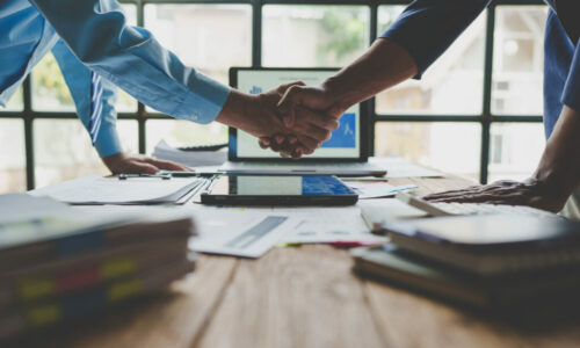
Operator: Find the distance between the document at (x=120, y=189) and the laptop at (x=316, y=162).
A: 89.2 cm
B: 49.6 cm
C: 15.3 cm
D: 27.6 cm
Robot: B
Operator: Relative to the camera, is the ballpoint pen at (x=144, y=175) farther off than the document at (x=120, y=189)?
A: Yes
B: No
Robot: A
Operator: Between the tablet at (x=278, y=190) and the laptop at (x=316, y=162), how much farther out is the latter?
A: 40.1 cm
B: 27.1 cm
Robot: A
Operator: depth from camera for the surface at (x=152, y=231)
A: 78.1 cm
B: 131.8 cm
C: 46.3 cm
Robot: C
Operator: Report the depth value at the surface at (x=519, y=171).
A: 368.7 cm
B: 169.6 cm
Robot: B
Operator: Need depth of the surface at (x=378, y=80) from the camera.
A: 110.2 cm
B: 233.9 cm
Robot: A
